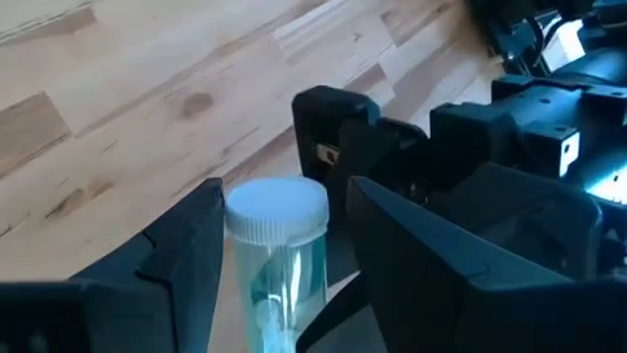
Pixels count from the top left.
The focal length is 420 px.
How big is the sideways gap from the hand to the green bottle located at [277, 238], and which way? I need to move sideways to line up with the green bottle located at [277, 238], and the move is 0.4 centimeters left.
how about the green bottle located at [277, 238], up or down from the gripper's centerline in the gripper cam? In the camera picture, the vertical way to aim at the green bottle located at [277, 238] is down.
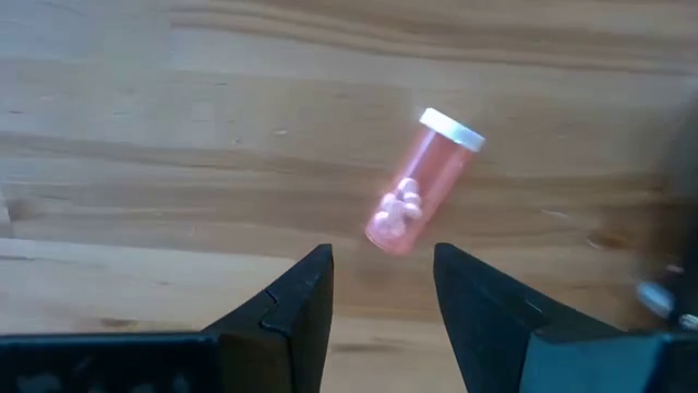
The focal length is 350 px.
How big is the sideways gap from the hand to the pink bottle, and which way? I need to move sideways to line up with the pink bottle, and the move is 2.1 centimeters right.
